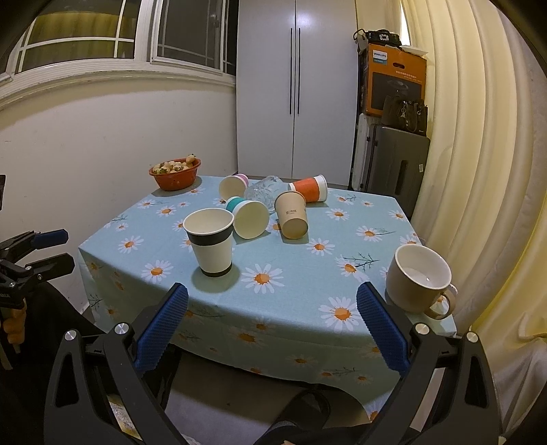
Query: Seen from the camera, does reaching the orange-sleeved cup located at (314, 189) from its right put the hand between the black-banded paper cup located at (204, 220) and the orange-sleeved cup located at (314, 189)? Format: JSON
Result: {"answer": "no"}
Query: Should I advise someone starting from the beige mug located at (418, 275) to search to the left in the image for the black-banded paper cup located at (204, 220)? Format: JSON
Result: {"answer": "yes"}
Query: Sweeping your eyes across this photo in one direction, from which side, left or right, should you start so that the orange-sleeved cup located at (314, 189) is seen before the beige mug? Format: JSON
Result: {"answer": "left"}
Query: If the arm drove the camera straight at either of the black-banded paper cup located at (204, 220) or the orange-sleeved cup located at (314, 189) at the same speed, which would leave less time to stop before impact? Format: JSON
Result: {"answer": "the black-banded paper cup"}
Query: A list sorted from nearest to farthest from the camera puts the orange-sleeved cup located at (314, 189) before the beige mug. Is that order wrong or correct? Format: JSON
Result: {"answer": "wrong"}
